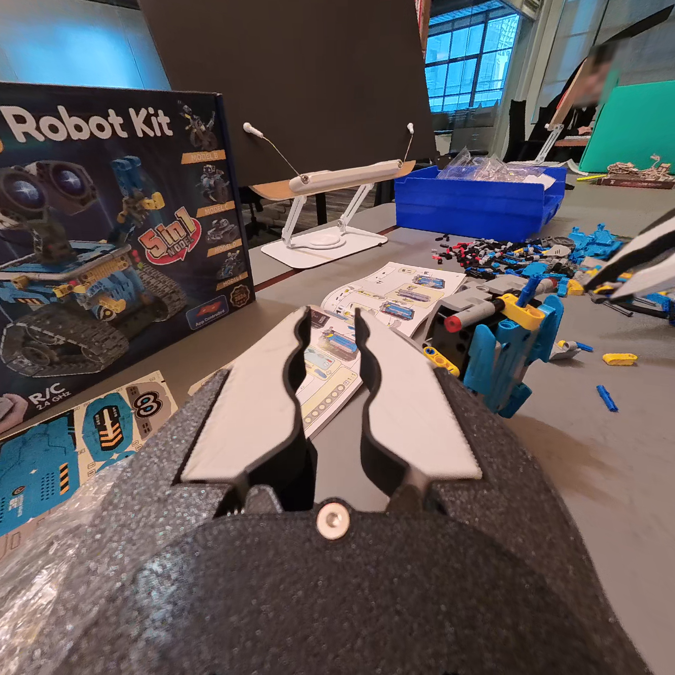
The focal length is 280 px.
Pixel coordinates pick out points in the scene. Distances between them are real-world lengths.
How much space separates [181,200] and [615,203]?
3.282 ft

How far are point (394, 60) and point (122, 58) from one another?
417.7 centimetres

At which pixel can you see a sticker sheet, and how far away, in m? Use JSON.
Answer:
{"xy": [73, 438], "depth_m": 0.226}

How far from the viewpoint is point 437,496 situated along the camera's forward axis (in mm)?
62

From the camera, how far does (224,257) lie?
1.092 feet

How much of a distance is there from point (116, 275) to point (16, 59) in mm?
4234

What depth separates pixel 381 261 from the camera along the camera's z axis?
0.494m

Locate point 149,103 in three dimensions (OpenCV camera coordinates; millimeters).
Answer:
(-149, -185, 224)

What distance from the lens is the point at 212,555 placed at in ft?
0.154

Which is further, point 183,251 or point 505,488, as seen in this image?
point 183,251

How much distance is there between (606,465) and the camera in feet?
0.610

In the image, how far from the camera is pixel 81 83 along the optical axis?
9.307ft

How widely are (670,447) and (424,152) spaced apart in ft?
1.781

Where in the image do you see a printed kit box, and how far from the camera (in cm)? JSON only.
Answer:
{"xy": [109, 237], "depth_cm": 23.8}

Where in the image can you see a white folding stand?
[328, 219]

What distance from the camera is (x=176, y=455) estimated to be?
0.067 metres

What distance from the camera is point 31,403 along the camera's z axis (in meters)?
0.240

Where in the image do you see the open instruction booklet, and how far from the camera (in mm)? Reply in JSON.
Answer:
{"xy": [394, 296], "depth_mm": 370}

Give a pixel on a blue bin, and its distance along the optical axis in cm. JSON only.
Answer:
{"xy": [475, 204], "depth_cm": 52.6}

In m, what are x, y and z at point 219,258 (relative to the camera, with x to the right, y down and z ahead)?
(-0.136, -0.092, 0.328)

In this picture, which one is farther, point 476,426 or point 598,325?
point 598,325

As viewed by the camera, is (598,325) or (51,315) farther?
(598,325)
